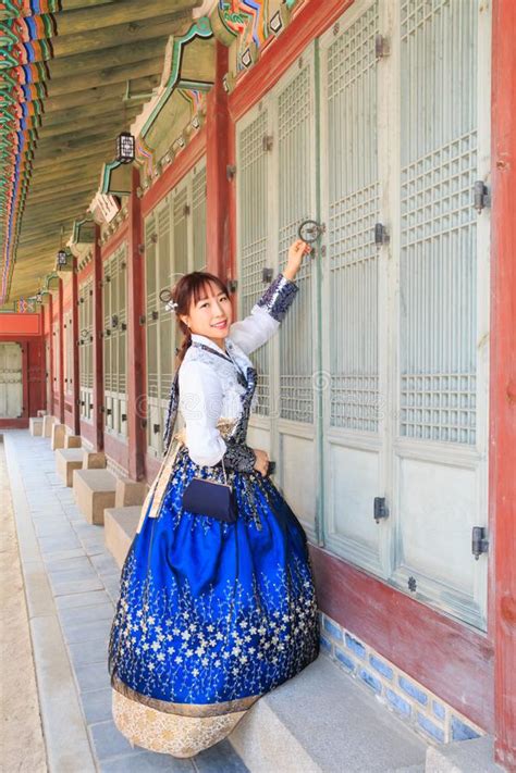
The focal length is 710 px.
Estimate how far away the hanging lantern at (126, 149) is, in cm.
509.4
